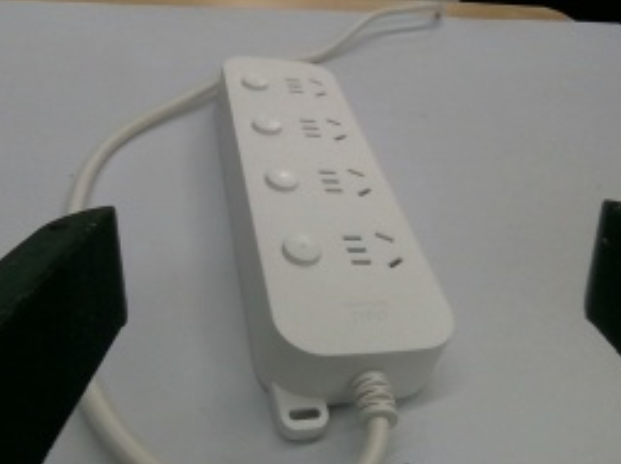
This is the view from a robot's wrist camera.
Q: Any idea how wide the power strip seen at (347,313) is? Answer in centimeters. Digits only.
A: 7
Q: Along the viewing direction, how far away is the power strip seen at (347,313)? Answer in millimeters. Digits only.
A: 183
